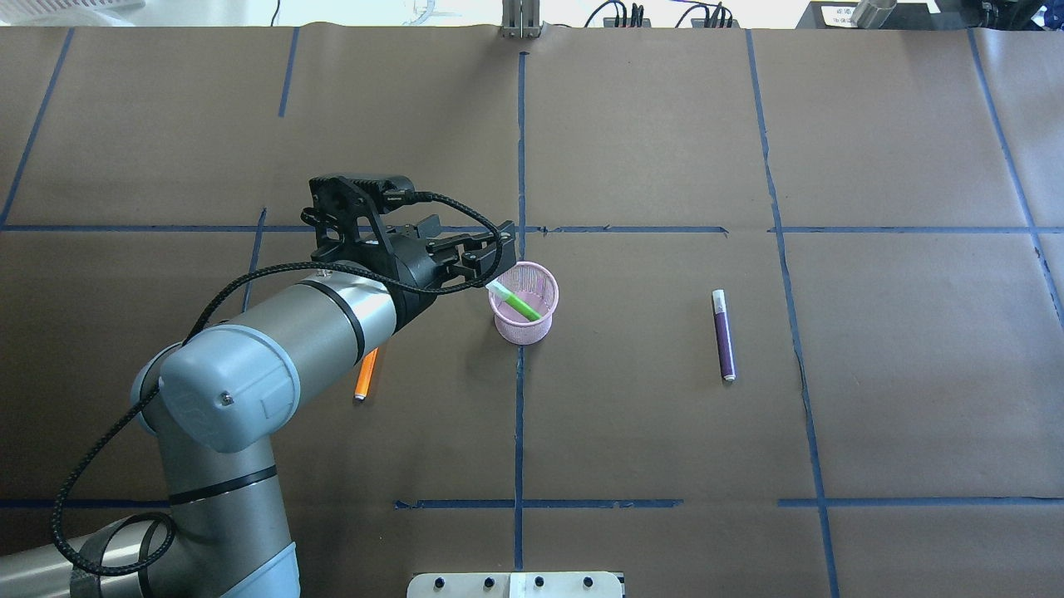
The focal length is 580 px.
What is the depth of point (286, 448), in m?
0.779
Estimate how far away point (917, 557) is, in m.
0.738
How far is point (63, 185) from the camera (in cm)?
91.0
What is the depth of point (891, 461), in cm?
78.4
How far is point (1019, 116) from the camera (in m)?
0.980
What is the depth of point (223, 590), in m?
0.408
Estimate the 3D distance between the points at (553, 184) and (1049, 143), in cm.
82.7
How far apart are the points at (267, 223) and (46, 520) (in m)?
0.476
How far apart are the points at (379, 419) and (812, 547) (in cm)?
58.8
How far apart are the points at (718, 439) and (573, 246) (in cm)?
34.7
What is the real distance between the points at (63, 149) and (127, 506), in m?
0.589
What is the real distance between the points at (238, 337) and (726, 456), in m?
0.640
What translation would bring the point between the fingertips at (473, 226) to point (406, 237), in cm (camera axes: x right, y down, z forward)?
-4.5, 2.3, -11.3
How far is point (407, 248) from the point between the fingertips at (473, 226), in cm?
13.5
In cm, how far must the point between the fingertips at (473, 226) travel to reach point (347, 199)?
18.5
